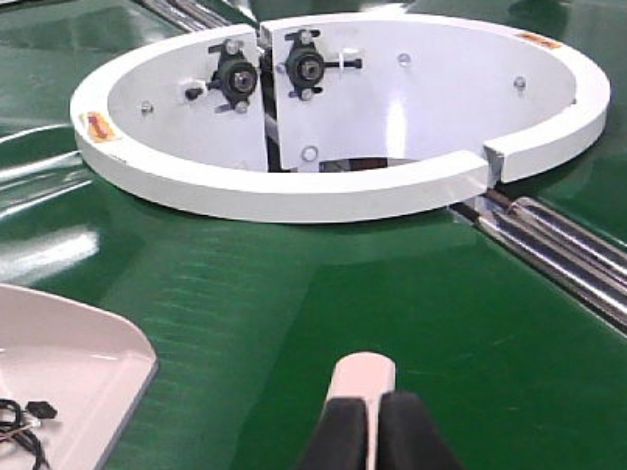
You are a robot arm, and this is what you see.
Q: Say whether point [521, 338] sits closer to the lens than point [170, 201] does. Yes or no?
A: Yes
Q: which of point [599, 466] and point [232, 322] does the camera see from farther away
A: Point [232, 322]
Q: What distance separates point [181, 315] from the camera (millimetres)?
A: About 598 mm
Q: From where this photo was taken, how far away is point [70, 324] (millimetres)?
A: About 546 mm
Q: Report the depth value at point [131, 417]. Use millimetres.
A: About 503 mm
